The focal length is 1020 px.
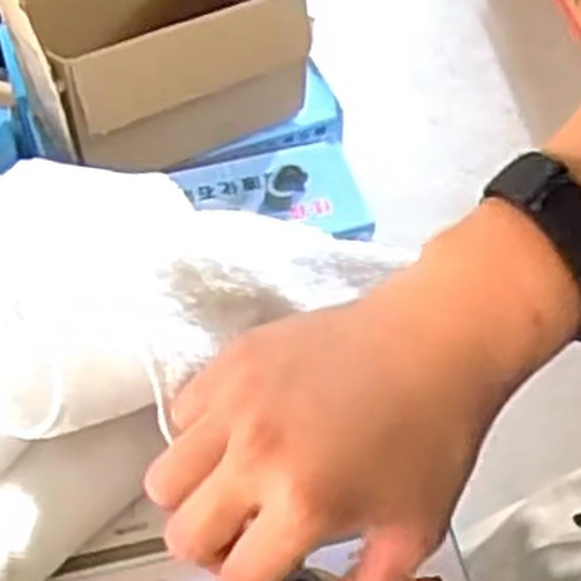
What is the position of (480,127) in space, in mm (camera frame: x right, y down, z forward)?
(319, -275, 1698)

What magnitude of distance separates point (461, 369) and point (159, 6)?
335 millimetres

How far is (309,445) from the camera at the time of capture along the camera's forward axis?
1.144 feet

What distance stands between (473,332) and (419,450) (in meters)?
0.045

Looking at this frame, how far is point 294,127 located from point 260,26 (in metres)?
0.094

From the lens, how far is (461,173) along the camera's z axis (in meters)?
1.672

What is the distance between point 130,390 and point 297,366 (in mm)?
94

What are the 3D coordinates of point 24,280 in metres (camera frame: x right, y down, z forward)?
(-0.117, -0.005, 0.449)

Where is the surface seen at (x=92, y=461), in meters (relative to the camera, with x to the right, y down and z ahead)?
(-0.084, 0.072, 0.437)

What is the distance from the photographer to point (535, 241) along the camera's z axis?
0.360 meters

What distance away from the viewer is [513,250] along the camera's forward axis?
36.3 cm

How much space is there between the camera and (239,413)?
1.200 feet

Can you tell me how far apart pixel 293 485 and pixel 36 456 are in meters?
0.135

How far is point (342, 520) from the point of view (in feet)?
1.141

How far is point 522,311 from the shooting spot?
35.7 cm

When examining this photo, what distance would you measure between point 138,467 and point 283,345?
108mm

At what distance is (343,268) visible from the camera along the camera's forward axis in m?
0.493

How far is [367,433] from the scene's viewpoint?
0.351 meters
